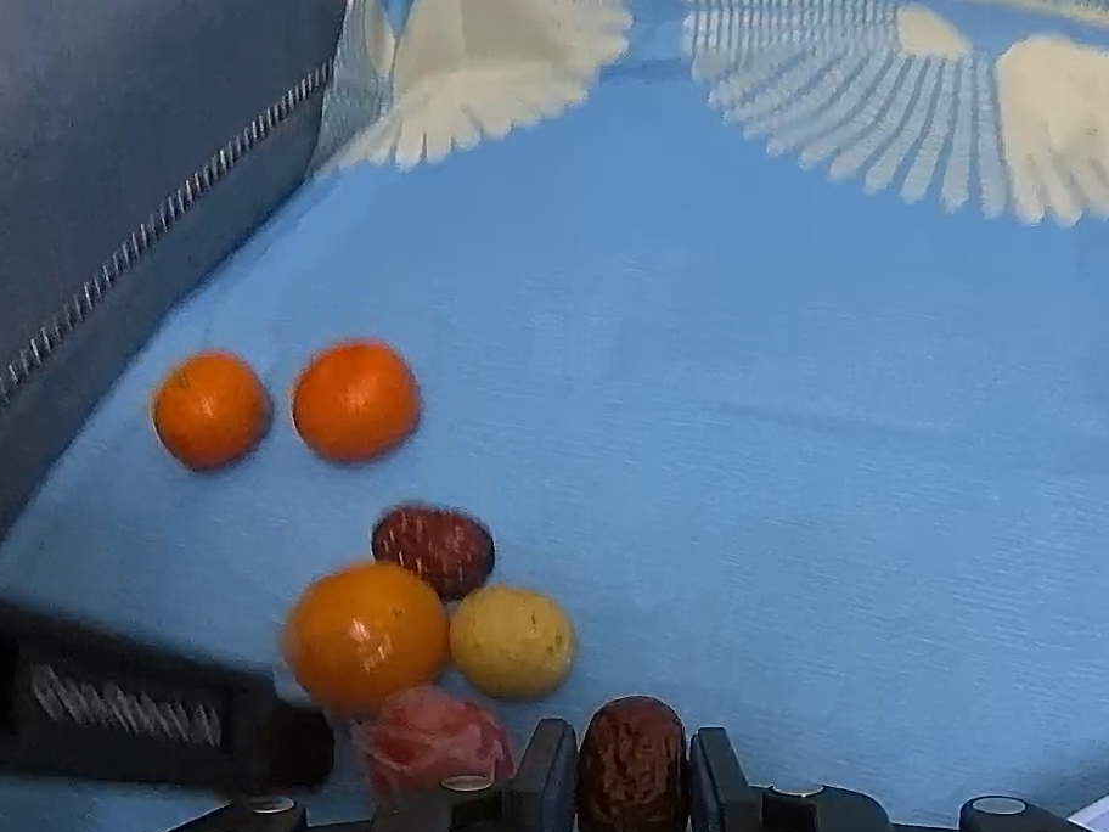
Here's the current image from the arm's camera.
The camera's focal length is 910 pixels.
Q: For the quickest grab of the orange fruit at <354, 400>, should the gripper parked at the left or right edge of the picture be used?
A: Left.
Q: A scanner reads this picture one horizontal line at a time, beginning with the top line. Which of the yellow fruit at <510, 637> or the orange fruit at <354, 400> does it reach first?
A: The orange fruit.
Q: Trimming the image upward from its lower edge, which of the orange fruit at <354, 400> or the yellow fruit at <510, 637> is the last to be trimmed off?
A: The orange fruit.
